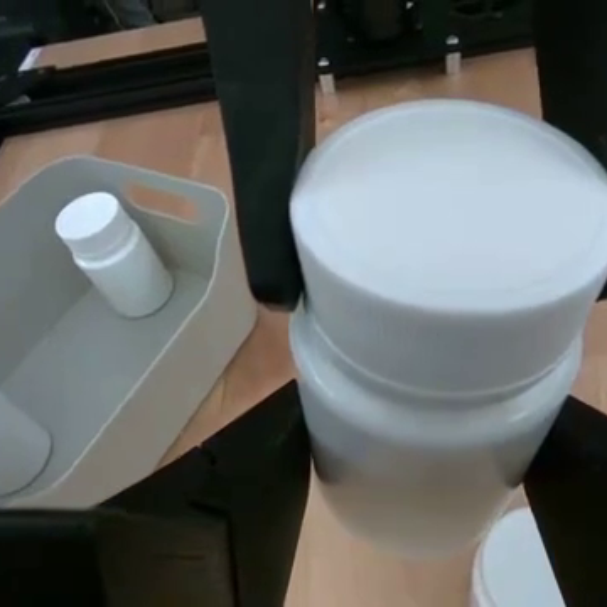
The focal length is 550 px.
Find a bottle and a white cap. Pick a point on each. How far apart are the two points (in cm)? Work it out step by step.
Bottle: at (96, 228), depth: about 28.5 cm
White cap: at (456, 208), depth: about 5.9 cm
Difference across the image: about 14.6 cm
Depth difference = 28.5 - 5.9 = 22.6 cm
Straight-line distance = sqrt(difference across the image^2 + depth difference^2) = sqrt(14.6^2 + 22.6^2) = 26.9 cm
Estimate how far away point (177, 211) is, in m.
0.306
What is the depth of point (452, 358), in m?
0.056
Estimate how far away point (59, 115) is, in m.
0.487
